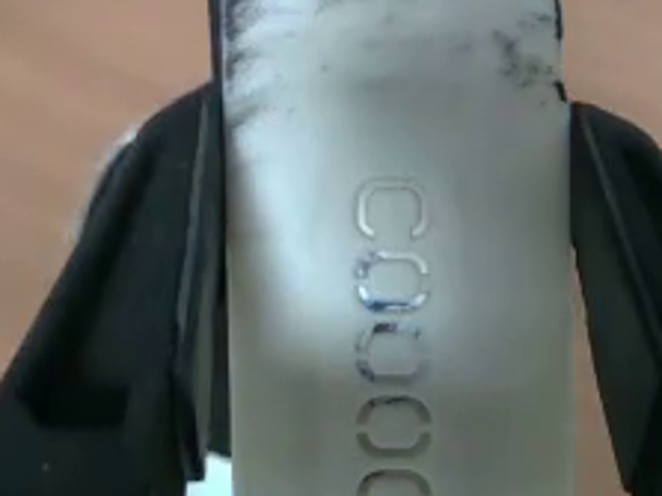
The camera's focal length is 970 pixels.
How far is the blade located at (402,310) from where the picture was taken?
About 13.0 cm.
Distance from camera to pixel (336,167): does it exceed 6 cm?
Yes
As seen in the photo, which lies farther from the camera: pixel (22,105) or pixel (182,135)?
Pixel (22,105) is deeper.
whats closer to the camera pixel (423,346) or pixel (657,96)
Pixel (423,346) is closer.
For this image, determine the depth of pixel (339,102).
Roughly 12.9 cm from the viewpoint.
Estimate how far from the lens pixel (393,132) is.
About 13.0 cm from the camera.
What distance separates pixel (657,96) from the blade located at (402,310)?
About 50.5 cm.
